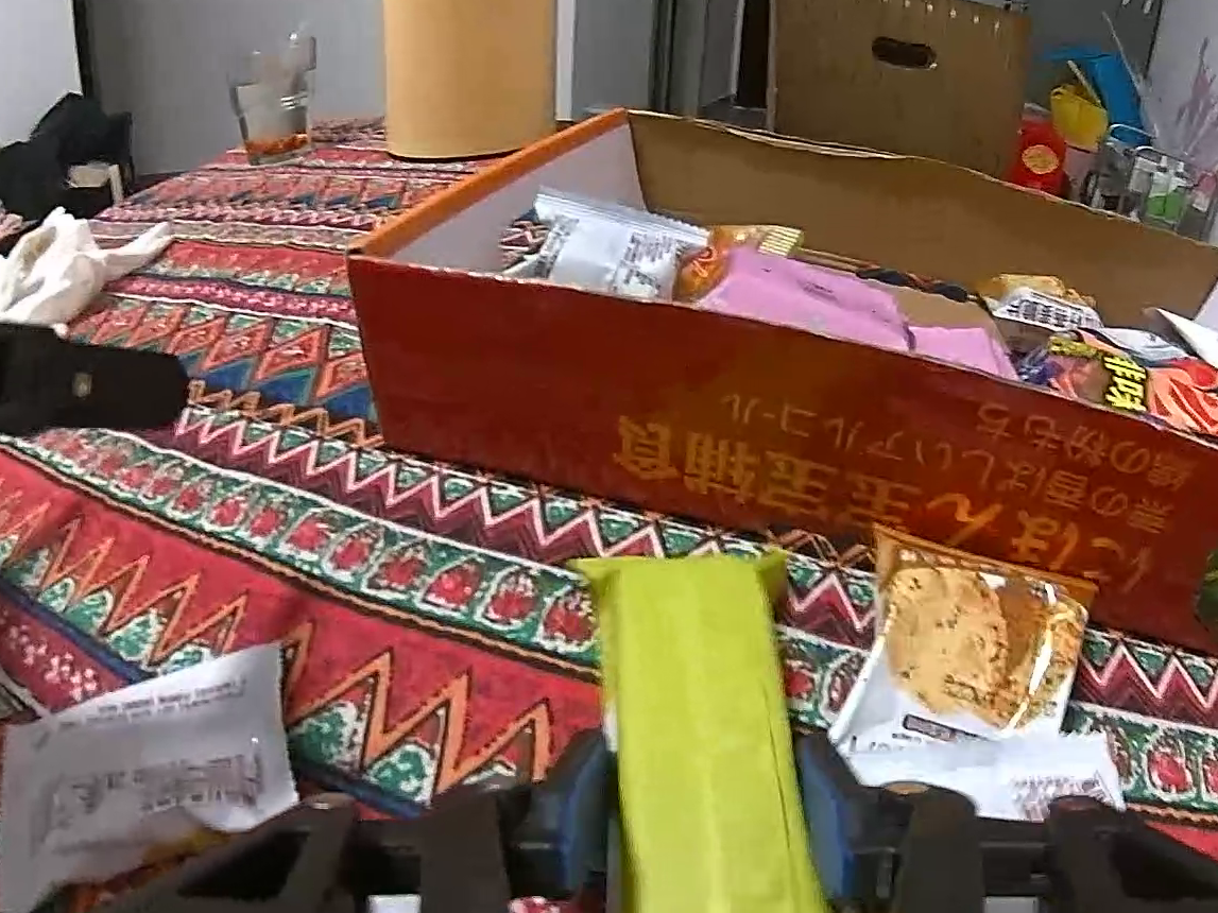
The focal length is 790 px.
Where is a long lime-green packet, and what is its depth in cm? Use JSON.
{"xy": [716, 870], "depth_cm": 11.2}
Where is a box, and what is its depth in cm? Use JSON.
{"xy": [745, 425], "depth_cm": 20.0}
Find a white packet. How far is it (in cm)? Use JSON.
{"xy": [126, 774], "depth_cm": 13.8}
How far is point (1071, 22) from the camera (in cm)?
209.9
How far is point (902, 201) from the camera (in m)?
0.353
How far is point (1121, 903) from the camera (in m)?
0.064
